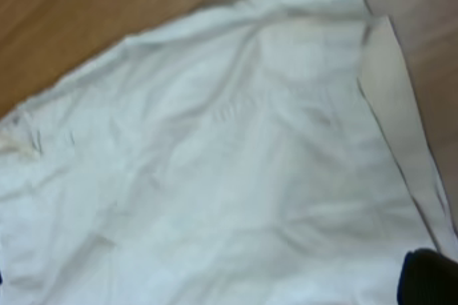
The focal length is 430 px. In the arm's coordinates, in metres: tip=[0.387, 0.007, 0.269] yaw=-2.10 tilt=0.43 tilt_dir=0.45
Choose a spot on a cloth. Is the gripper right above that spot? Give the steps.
Cloth: at (197, 205)
Where the gripper would land: (324, 95)
Error right in the image ≈ -0.100 m
Error up in the image ≈ -0.102 m
Image right, in the arm's axes = (cos(yaw), sin(yaw)) = (cos(-2.10), sin(-2.10)) = (-0.505, -0.863)
Image up, in the arm's axes = (-sin(yaw), cos(yaw)) = (0.863, -0.505)
Move = error right × image right + error up × image up = -0.100 × (-0.505, -0.863) + (-0.102) × (0.863, -0.505) = (-0.038, 0.138) m
Goal = tip + move = (0.387, 0.007) + (-0.038, 0.138) = (0.349, 0.145) m
Length of the move = √((-0.038)² + 0.138²) = 0.143 m
Lined up (within 0.02 m)? 0.143 ≥ 0.02, so no
